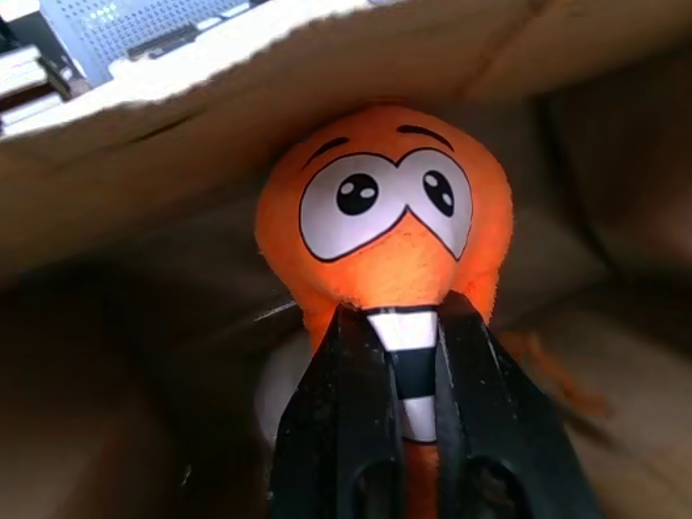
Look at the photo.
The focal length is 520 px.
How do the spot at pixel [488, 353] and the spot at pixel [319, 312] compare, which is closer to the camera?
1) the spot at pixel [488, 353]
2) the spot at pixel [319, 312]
1
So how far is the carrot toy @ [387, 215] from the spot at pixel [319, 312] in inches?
1 in
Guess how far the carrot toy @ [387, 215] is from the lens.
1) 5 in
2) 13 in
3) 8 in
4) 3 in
4
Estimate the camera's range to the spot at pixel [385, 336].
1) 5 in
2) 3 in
2
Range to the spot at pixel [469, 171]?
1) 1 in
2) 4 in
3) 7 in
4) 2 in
2
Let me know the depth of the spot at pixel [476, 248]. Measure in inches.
4 in
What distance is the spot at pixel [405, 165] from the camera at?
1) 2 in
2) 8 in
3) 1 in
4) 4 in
4
